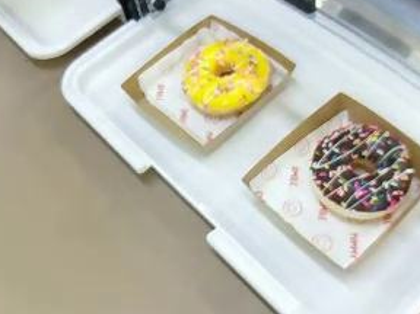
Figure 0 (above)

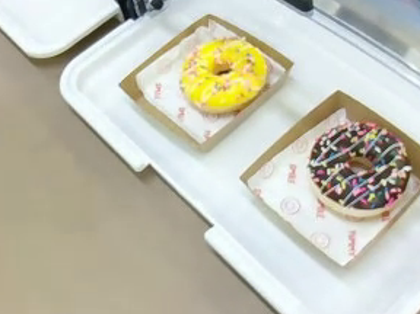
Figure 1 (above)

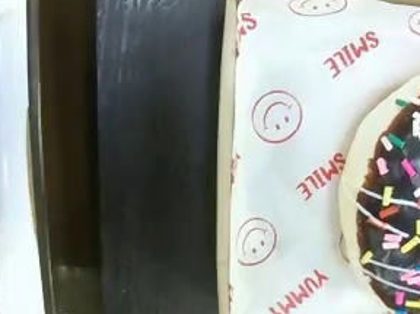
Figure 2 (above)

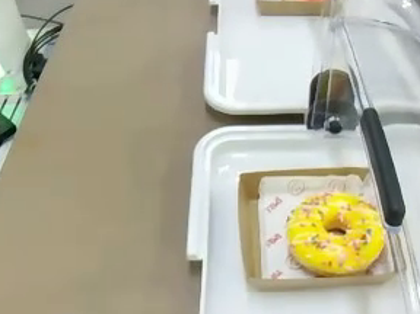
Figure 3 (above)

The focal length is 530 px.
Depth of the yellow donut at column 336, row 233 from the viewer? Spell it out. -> Fifty centimetres.
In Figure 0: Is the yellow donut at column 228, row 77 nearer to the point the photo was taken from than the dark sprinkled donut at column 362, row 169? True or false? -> False.
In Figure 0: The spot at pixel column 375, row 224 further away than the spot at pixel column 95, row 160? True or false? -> False.
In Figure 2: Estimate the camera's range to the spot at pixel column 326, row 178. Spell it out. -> Fifteen centimetres.
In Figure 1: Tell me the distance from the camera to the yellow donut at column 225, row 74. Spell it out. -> Fifty-five centimetres.
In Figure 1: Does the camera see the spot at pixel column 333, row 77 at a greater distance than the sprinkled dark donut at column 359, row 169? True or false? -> True.
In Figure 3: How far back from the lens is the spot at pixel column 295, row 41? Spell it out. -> Seventy-six centimetres.
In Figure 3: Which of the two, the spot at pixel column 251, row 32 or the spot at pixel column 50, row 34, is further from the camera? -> The spot at pixel column 50, row 34.
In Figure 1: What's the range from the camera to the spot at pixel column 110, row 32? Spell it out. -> Sixty-two centimetres.
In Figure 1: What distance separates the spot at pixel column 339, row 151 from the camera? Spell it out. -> Forty-seven centimetres.
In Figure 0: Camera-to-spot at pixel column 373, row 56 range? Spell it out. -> Thirty-five centimetres.
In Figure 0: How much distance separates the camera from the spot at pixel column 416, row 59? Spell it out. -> Thirty-four centimetres.
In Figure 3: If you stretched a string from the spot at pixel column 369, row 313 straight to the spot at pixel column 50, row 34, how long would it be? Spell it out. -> Eighty-seven centimetres.
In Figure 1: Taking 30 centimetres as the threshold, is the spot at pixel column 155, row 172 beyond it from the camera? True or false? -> True.
